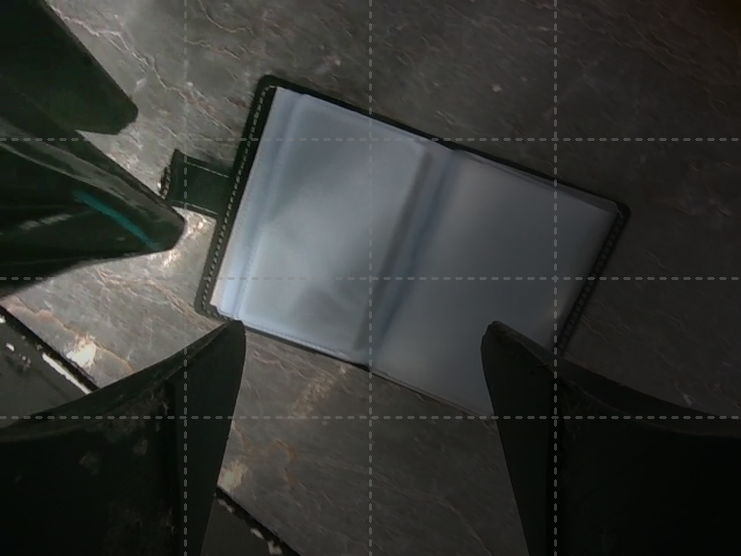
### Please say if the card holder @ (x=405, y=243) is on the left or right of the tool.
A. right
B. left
A. right

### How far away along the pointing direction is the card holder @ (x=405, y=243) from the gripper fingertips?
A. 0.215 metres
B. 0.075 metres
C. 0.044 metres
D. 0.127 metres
C. 0.044 metres

